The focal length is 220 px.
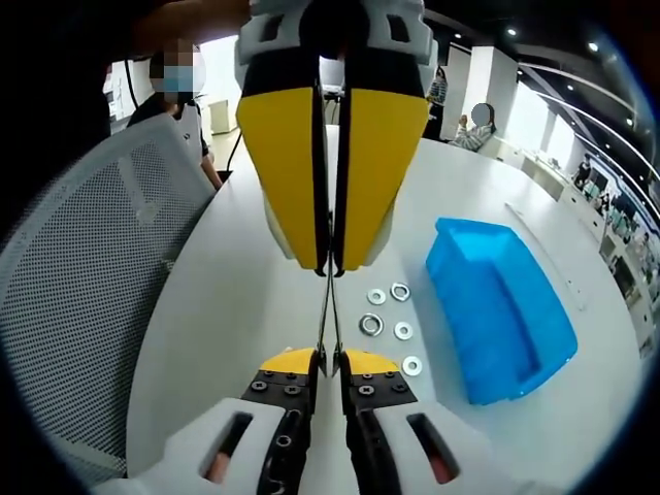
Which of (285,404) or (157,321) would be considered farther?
(157,321)

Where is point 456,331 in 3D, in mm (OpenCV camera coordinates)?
(102, 65, 149)

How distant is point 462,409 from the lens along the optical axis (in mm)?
108

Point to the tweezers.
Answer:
(336, 310)

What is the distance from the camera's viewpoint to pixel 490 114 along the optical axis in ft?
4.143

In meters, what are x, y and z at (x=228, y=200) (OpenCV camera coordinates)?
(-0.145, -0.073, 0.277)

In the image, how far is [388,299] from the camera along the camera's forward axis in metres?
0.181

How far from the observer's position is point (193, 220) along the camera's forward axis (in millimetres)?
258

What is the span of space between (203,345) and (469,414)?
8.22 inches

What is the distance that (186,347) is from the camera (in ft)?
0.427

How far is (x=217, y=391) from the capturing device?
11.2cm

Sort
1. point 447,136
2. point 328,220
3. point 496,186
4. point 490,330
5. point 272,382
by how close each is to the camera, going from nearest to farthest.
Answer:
point 328,220 < point 272,382 < point 490,330 < point 496,186 < point 447,136

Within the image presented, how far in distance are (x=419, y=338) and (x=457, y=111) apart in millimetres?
4482

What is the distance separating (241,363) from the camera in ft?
0.427

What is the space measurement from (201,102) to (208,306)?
4.040m

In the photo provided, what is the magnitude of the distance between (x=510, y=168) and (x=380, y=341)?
1035 mm

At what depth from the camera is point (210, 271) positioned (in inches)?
7.34

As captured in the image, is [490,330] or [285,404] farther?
[490,330]
